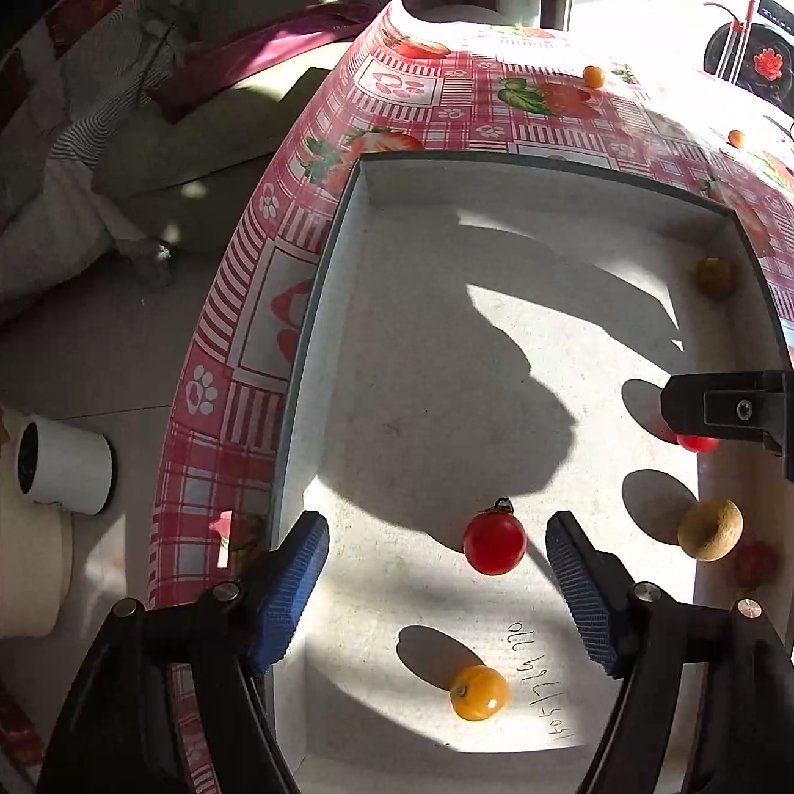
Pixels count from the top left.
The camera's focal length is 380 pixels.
Pushing the white tray located at (502, 313) to the tan round fruit located at (709, 530) moves it, in depth from the camera, closer
Seen from the camera, the offset of the small red tomato located at (495, 539) from the white tray located at (502, 313) is 10 mm to the left, 87 mm down and 45 mm back.
To reach the tan round fruit located at (709, 530), the white tray located at (502, 313) would have to move horizontally in the image, toward the right.
In image terms, the vertical direction the white tray located at (502, 313) must move to reach the tan round fruit located at (709, 530) is down.
